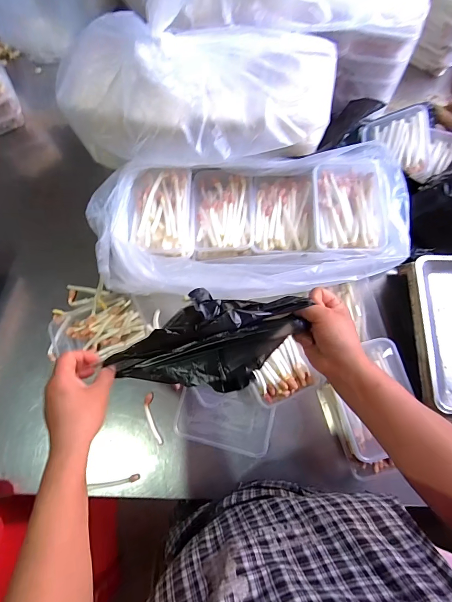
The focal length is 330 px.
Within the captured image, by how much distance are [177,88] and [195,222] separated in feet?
0.690

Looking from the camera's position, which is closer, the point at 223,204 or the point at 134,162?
the point at 134,162

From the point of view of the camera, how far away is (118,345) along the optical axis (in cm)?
62.5

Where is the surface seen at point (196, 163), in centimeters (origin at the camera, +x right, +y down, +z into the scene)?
(-4.6, -21.8, 52.4)

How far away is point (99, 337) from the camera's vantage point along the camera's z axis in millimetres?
621

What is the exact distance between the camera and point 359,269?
1.614ft

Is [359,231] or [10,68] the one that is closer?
[359,231]

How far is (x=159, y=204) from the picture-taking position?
57.9 cm

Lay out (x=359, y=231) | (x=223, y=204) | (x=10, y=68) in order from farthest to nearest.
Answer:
(x=10, y=68) → (x=223, y=204) → (x=359, y=231)

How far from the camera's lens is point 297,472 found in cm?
61.4

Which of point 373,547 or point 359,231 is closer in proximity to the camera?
point 373,547

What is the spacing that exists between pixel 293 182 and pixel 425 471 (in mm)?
490

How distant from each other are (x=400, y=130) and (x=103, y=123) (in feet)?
1.751

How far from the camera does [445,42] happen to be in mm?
683

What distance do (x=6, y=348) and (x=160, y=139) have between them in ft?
1.799

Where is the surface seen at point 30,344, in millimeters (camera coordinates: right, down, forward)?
(-462, 102, 779)

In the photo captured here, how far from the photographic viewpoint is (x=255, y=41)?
1.618 ft

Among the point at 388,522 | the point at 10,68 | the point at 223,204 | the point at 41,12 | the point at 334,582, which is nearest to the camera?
the point at 334,582

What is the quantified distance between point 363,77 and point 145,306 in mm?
591

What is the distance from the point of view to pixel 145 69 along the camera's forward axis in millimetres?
441

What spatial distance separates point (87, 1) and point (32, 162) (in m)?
0.387

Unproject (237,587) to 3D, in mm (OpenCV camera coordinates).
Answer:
(9, 217, 250)

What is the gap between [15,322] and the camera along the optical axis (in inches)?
28.83
